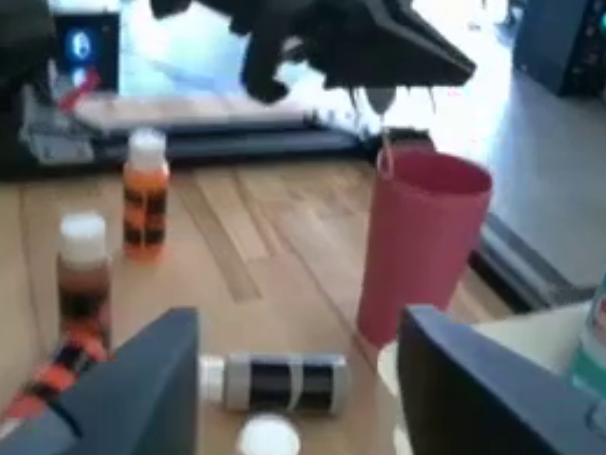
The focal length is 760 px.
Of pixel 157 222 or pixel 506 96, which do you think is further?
pixel 506 96

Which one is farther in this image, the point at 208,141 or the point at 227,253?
the point at 208,141

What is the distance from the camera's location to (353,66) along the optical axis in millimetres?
433

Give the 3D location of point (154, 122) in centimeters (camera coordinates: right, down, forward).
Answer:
(-15.3, -10.8, 77.1)

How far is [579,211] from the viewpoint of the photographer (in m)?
2.609

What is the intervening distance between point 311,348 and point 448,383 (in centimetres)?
44.4

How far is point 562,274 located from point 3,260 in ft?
6.467

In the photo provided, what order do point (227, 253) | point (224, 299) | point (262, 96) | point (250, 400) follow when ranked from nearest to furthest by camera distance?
point (262, 96)
point (250, 400)
point (224, 299)
point (227, 253)

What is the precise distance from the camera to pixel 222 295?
22.32 inches

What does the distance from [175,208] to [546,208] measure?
7.027 ft

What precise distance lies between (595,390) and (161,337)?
40.9 cm

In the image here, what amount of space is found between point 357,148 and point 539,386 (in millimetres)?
716

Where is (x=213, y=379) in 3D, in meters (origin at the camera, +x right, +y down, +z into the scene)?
(-0.055, 0.091, 0.455)

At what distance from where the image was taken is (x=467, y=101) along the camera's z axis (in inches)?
132.25

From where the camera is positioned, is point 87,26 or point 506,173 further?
point 506,173

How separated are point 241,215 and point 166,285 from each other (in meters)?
0.125

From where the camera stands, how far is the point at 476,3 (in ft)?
14.447

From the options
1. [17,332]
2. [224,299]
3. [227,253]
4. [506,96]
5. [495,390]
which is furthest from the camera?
[506,96]

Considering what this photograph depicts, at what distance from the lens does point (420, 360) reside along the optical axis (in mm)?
103

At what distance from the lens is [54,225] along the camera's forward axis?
61.7 centimetres

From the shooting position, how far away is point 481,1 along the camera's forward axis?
4442mm

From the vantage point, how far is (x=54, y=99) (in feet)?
2.483

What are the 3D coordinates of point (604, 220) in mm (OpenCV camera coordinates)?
(989, -25, 2581)
